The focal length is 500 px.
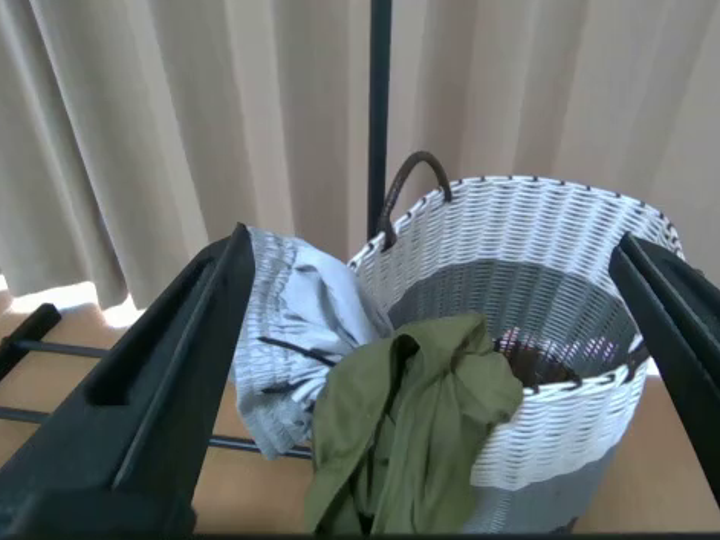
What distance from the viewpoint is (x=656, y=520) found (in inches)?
28.48

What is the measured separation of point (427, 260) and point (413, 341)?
32.1cm

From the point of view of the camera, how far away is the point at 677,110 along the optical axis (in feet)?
2.426

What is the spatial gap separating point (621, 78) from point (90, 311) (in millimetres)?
1081

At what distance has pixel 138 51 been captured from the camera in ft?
2.591

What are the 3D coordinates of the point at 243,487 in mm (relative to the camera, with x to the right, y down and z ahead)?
(-175, 331, 768)

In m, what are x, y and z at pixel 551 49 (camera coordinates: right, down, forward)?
(0.297, -0.342, 0.748)

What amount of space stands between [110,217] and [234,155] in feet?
0.913

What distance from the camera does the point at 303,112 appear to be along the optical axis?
2.724 ft

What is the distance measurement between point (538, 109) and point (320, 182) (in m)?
0.398

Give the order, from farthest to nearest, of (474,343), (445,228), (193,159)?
(193,159) > (445,228) > (474,343)

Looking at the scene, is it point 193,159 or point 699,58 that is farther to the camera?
point 193,159

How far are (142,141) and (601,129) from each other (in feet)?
2.592

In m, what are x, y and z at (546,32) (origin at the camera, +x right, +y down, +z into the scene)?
(0.284, -0.360, 0.731)

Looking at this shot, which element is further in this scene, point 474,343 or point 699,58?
point 699,58

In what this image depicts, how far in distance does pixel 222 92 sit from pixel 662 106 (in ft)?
2.308

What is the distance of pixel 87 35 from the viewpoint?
0.769 metres

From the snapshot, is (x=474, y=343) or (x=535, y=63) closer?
(x=474, y=343)

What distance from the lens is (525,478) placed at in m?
0.438

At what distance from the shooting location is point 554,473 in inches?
17.42

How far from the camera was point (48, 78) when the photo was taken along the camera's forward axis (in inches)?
32.28

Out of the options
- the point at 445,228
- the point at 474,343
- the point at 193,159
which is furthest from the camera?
the point at 193,159

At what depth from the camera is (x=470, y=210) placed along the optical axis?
673mm
